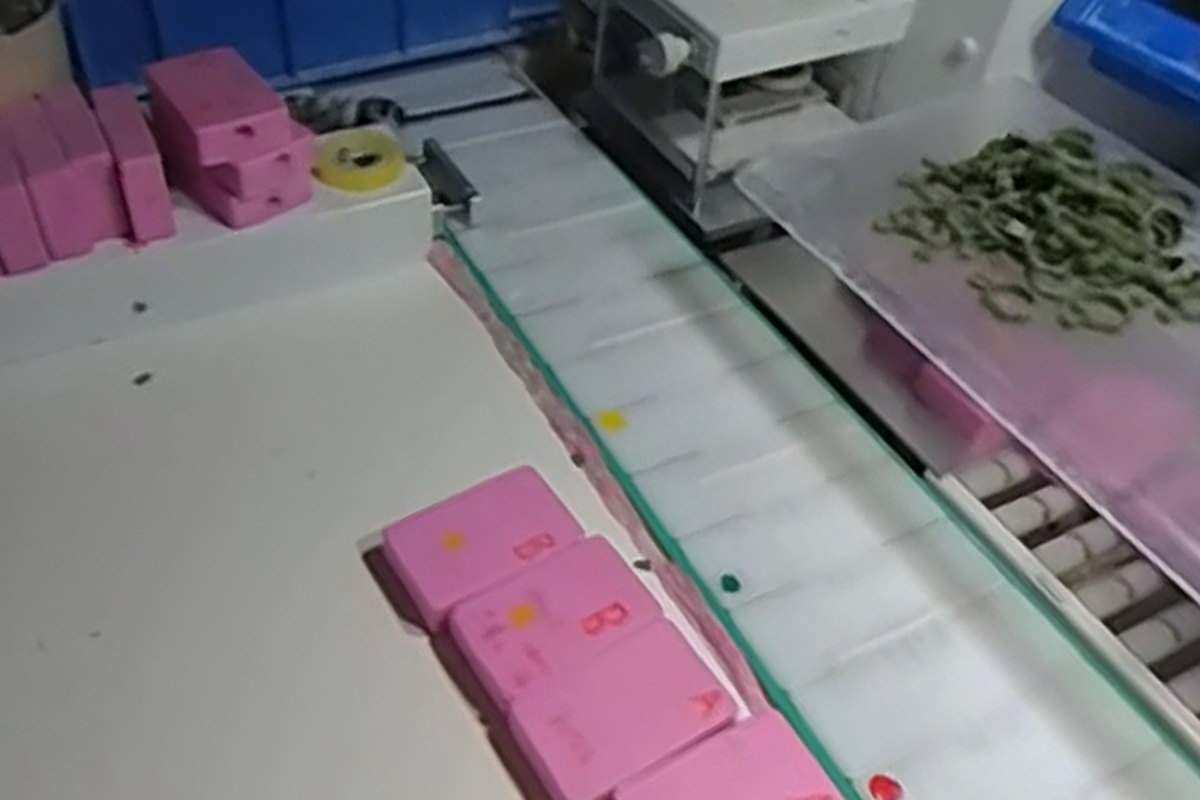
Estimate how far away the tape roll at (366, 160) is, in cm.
56.1
